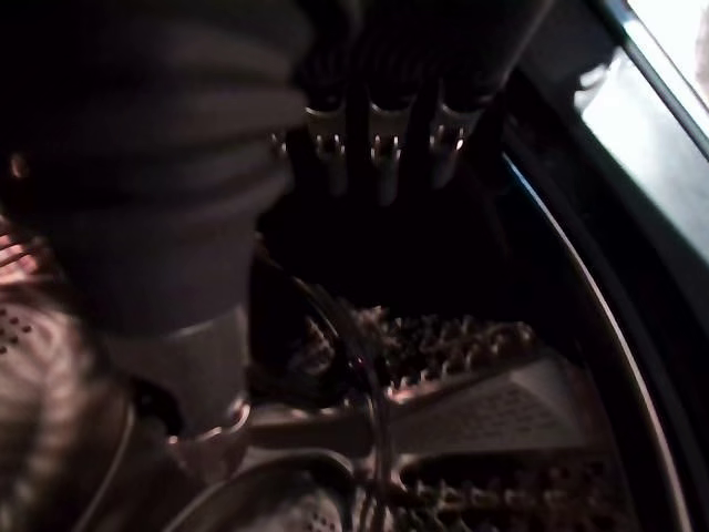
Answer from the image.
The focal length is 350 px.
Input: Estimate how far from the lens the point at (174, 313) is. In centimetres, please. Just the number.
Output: 6.5
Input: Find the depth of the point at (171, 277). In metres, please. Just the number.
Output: 0.060
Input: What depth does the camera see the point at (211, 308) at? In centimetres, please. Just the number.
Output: 6.9
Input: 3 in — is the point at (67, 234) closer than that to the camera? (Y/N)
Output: Y
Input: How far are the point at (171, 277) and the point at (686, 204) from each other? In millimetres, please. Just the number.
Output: 158
